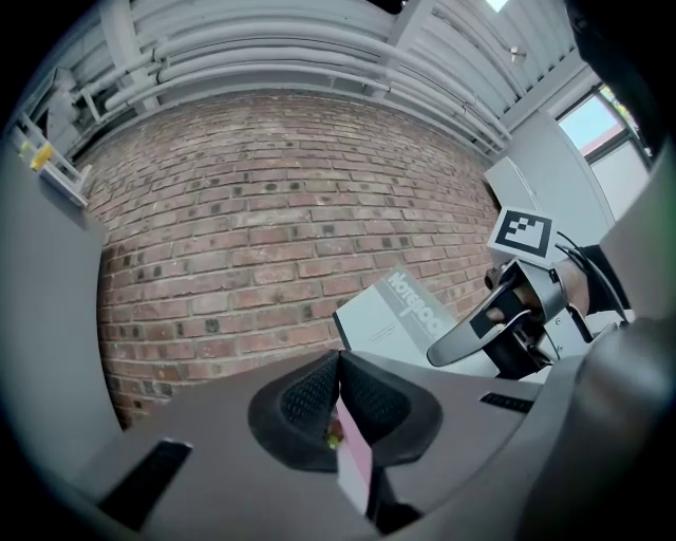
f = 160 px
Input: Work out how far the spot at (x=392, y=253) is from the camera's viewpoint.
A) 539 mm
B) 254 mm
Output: A) 539 mm
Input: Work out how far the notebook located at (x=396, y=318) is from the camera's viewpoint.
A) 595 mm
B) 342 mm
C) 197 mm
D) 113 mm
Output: C) 197 mm
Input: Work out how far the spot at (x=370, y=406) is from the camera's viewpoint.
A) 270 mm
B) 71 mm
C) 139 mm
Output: B) 71 mm
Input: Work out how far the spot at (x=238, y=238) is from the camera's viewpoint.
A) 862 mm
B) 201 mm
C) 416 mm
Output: C) 416 mm
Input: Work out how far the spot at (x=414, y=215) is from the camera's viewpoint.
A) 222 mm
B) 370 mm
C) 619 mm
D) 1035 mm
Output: C) 619 mm
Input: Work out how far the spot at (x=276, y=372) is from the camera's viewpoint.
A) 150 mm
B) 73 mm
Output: B) 73 mm
